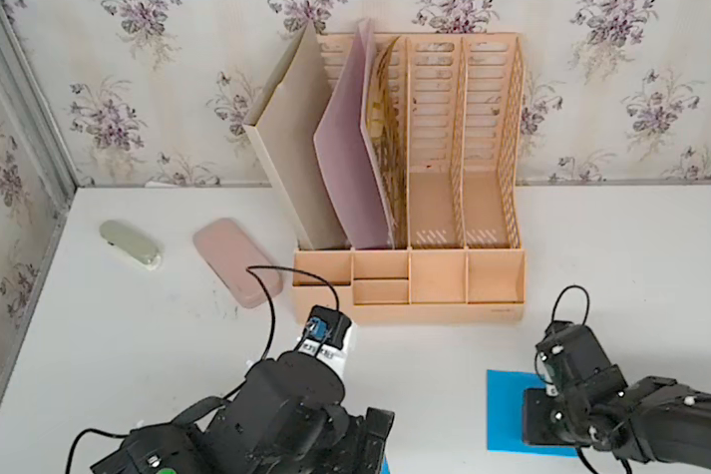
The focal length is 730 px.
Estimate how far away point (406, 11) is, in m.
1.051
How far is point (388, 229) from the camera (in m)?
1.025
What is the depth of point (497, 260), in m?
1.022
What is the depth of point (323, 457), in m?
0.610
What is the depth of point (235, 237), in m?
1.143
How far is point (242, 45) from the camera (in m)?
1.071
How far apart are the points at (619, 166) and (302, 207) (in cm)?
58.6
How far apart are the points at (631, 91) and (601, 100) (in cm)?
4.7
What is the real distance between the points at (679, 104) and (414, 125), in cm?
42.8
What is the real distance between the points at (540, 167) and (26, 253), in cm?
85.1
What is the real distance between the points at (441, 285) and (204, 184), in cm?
48.0
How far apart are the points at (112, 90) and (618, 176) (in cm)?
84.8
